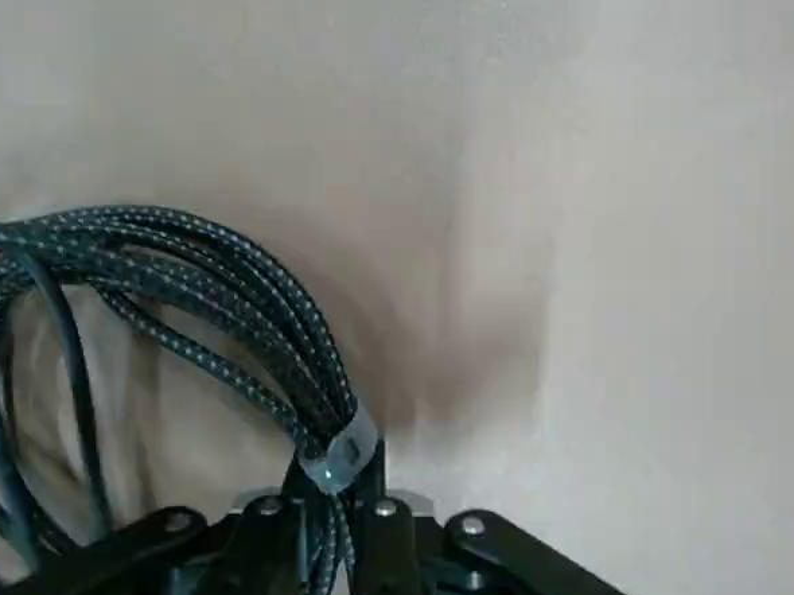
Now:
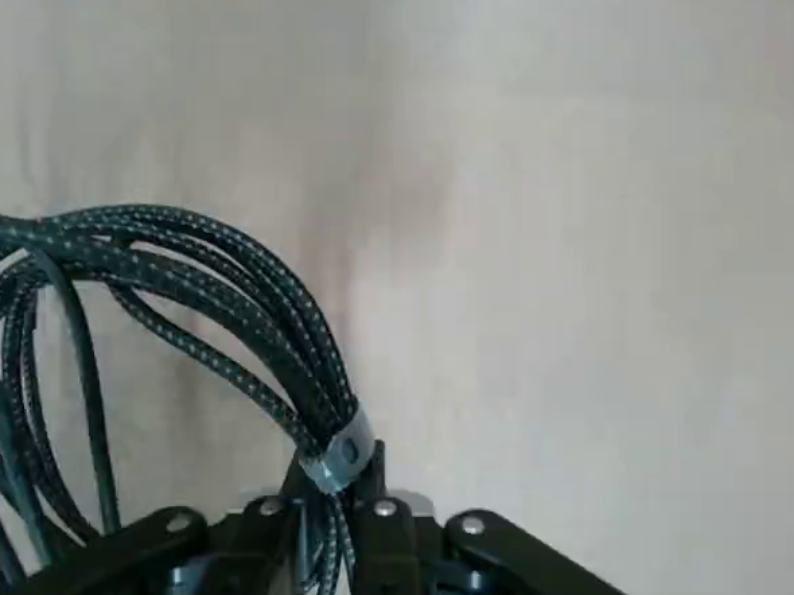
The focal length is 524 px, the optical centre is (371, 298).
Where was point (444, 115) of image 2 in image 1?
[671, 123]
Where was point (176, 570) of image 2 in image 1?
on the gripper
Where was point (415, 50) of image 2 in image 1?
[621, 9]
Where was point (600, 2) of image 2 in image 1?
out of view
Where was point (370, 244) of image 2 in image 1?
[528, 349]
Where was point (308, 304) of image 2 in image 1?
moved
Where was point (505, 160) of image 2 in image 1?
[780, 203]
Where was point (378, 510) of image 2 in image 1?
on the gripper
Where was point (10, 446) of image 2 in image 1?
moved
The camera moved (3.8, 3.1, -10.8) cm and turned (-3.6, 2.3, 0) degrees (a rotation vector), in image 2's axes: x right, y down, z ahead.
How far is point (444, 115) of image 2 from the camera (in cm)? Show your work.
Same point in image 1: (671, 123)
Lens distortion: small
Corrected for the turn = (671, 123) rotated by (3.6, -2.3, 0) degrees = (650, 90)
Parallax in x = 650 − 444 = 206 px
Pixels from centre = 650 − 371 = 279 px
Depth = (focal length × move right − pixels from centre × move ahead) / parallax = (524 × 3.8 − 279 × (-10.8)) / 206 = (1991.2 − (-3013.2)) / 206 = 5004.4 / 206 = 24.3 cm
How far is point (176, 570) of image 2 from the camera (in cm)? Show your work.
Same point in image 1: it moves with the camera, so can't triangulate
Depth by eye ≈ 9.8 cm
